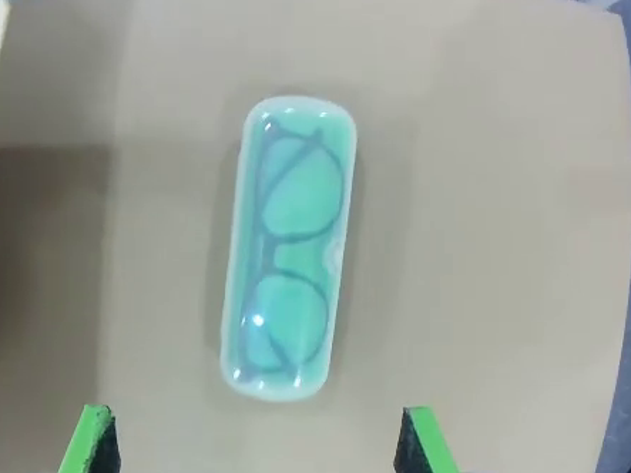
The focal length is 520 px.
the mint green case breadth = 6 cm
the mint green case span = 17 cm
